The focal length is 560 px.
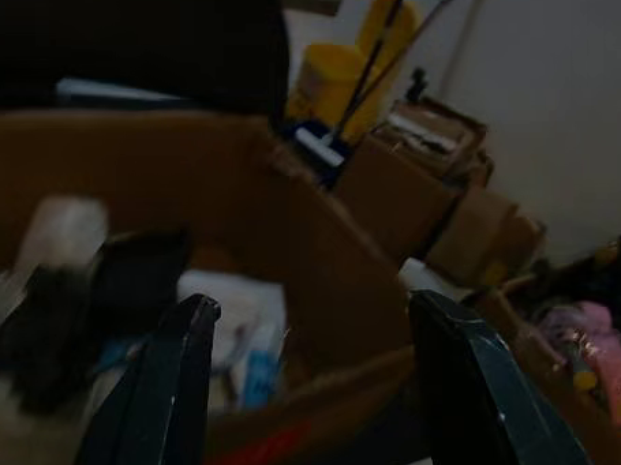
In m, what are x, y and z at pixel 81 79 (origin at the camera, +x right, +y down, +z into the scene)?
(-0.235, -0.157, 0.559)

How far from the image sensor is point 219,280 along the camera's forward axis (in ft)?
1.737

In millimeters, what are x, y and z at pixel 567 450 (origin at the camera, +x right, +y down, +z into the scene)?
(31, 27, 70)

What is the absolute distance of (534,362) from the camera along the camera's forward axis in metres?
0.909

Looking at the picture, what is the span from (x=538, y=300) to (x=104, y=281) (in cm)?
81.6

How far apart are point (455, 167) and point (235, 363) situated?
3.104ft

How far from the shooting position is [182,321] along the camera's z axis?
9.4 centimetres

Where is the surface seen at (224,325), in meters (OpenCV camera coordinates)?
(-0.079, 0.085, 0.507)

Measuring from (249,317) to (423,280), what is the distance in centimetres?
84.1

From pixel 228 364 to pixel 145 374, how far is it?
1.412 ft

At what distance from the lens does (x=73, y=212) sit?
47.4 cm

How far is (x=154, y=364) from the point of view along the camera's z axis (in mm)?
81

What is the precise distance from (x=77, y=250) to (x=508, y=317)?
73.1 cm

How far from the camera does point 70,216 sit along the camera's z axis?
470 mm

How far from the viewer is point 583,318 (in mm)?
938

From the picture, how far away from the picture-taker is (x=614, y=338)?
0.911m

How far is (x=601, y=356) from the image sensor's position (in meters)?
0.896
